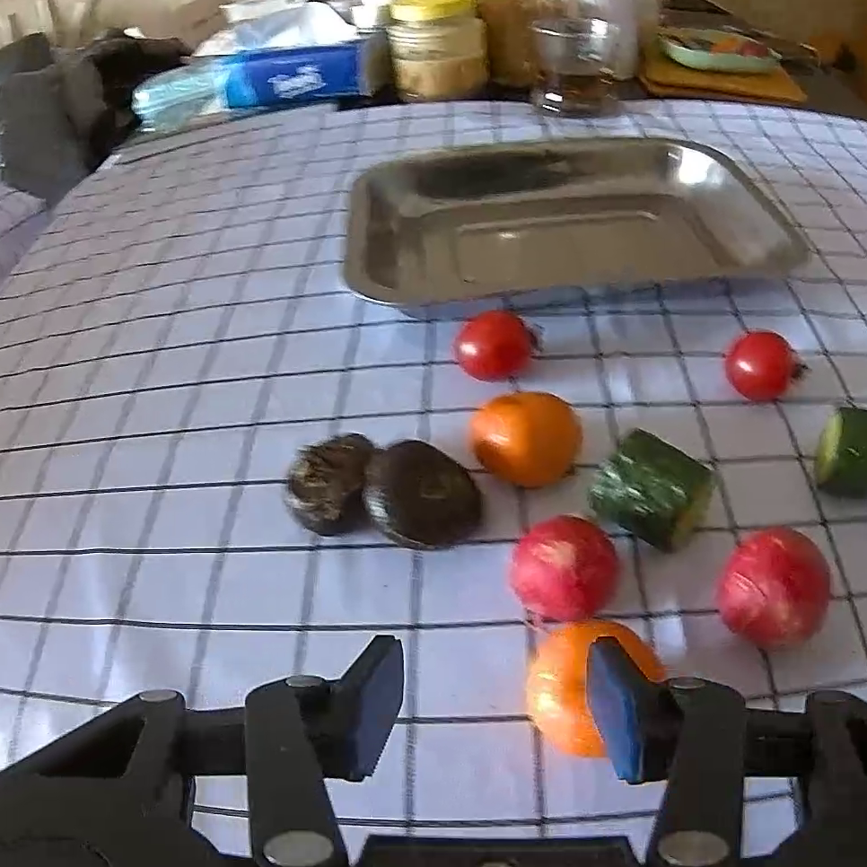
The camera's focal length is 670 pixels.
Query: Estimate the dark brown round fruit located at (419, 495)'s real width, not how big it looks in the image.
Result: 4.5 centimeters.
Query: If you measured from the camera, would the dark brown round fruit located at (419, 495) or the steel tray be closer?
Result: The dark brown round fruit.
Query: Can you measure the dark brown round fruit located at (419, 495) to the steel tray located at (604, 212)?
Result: 27.7 centimeters.
